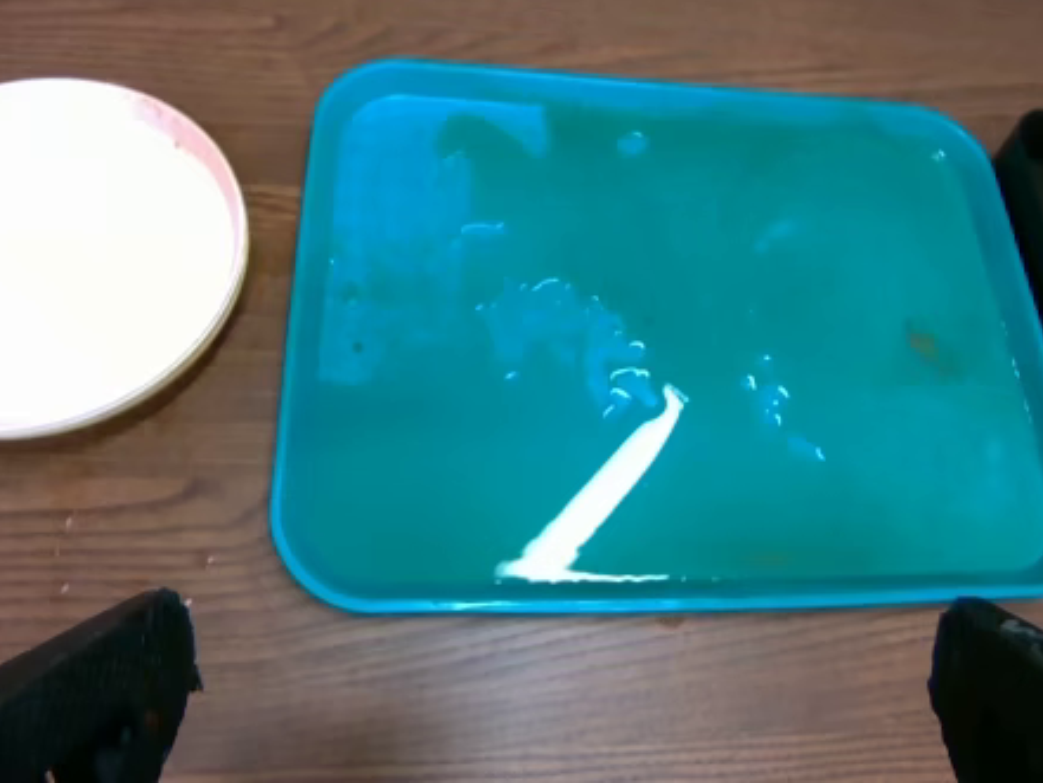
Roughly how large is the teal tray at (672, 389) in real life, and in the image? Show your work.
Real span ≈ 41.0 cm
Edge pixels: (289, 337), (1041, 337)
Span in pixels = 1041 − 289 = 752 px
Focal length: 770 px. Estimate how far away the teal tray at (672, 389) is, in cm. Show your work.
Distance = focal length × real span / span in pixels = 770 × 41.0 / 752 = 42.0 cm
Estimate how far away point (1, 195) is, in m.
0.377
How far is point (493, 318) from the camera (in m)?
0.398
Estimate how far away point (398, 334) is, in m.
0.386
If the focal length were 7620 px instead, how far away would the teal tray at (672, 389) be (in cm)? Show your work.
Distance = focal length × real span / span in pixels = 7620 × 41.0 / 752 = 415.5 cm
